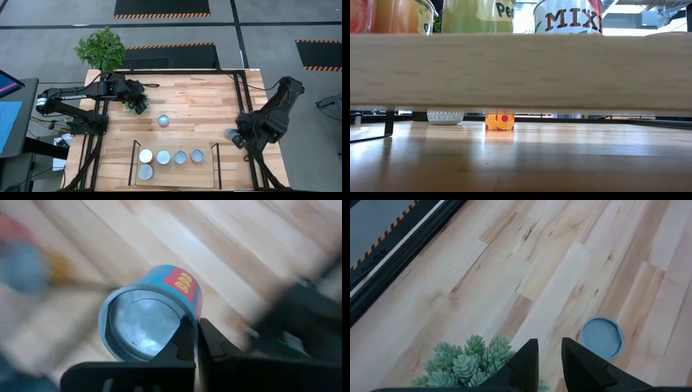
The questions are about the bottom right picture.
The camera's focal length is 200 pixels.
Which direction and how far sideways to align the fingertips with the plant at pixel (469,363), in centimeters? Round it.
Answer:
6 centimeters left
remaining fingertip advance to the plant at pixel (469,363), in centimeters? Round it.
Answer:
about 5 centimeters
